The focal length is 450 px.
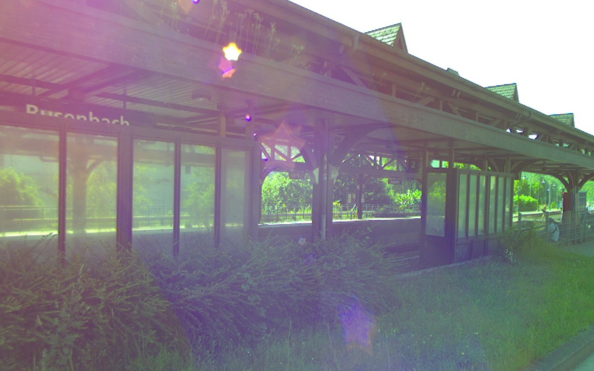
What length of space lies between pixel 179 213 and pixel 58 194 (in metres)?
1.35

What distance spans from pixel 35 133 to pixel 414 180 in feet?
177

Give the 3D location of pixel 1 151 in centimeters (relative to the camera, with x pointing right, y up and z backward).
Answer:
(-267, 30, -403)

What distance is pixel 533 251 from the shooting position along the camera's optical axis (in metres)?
11.4

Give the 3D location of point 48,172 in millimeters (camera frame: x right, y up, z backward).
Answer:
(-2392, 117, -4300)

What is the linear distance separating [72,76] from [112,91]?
70 cm

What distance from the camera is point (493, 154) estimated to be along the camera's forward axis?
48.1ft

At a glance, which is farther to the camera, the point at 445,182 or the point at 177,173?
the point at 445,182

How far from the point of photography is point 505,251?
10626 millimetres

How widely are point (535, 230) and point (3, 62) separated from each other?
13.4 m

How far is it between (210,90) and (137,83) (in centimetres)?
87

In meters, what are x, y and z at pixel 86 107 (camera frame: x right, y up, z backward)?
(-2.70, 0.97, -5.77)

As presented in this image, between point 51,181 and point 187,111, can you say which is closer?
point 51,181

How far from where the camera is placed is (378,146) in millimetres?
13042

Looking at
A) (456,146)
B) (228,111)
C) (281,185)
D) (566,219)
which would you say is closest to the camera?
(228,111)

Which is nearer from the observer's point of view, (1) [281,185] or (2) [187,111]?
(2) [187,111]

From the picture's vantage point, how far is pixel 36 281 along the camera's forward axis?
9.94 metres

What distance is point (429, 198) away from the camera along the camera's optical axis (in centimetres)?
1123

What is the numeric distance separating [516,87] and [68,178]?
2118 cm

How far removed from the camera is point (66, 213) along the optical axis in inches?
172

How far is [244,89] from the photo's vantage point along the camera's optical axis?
5296mm

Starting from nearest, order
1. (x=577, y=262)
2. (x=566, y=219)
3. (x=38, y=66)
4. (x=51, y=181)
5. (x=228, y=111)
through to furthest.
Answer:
1. (x=51, y=181)
2. (x=38, y=66)
3. (x=228, y=111)
4. (x=577, y=262)
5. (x=566, y=219)

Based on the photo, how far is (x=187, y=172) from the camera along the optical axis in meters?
5.41
